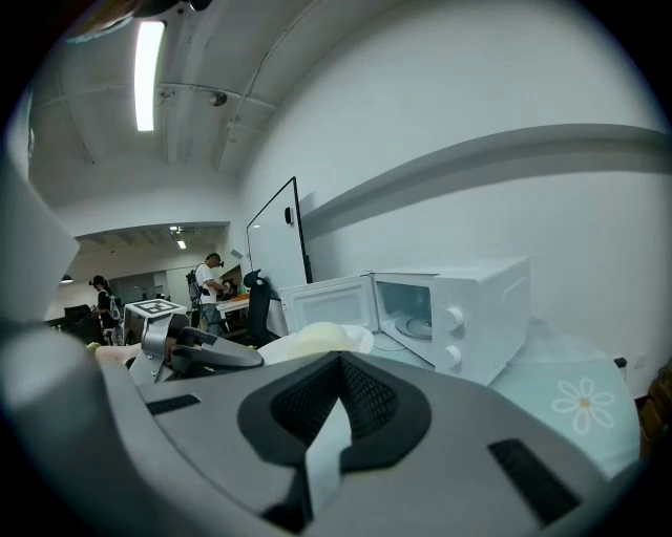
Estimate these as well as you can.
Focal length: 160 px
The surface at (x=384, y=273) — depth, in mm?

It's 531 millimetres away.

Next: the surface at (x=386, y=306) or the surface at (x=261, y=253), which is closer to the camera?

The surface at (x=386, y=306) is closer.

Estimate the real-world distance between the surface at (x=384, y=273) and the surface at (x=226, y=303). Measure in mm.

Best guess: 2315 millimetres.

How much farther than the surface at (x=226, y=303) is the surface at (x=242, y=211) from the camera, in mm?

Roughly 448 millimetres.

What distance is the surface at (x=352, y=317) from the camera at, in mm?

Somewhere near 610 millimetres.

